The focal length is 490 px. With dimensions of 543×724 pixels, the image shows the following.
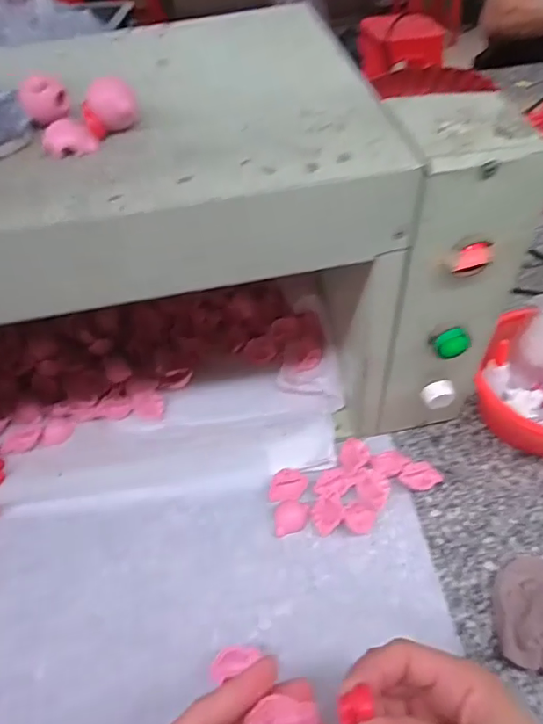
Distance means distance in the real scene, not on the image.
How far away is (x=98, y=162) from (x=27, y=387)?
1.009 feet

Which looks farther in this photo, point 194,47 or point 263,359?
point 263,359

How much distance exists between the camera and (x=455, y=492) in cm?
44.7

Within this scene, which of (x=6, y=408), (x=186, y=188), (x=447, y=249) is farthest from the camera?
(x=6, y=408)

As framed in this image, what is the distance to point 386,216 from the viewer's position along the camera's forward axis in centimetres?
28.7

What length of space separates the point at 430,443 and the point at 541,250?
34.4 centimetres

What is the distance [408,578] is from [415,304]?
0.23 m

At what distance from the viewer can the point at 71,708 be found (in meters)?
0.36

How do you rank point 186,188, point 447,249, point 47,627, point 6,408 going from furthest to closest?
point 6,408
point 47,627
point 447,249
point 186,188

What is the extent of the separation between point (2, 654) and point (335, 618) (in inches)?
10.34

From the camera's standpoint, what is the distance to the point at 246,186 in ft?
0.85

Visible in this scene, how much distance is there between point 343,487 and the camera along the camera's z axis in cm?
44.4

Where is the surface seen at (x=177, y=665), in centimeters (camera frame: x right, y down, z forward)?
(-7.3, 23.4, 37.6)

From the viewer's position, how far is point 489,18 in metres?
1.03

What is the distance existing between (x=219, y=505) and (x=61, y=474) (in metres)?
0.16

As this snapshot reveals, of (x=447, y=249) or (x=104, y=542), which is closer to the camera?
(x=447, y=249)

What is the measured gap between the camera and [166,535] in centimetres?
43.4

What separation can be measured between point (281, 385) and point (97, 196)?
0.910ft

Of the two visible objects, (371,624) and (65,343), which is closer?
(371,624)

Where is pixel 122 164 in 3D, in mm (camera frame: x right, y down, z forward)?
(-86, -114, 282)

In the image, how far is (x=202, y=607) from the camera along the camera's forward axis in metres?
0.40

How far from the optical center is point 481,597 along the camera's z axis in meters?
0.39

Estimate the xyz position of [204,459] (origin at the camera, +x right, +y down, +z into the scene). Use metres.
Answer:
(-0.063, 0.092, 0.460)
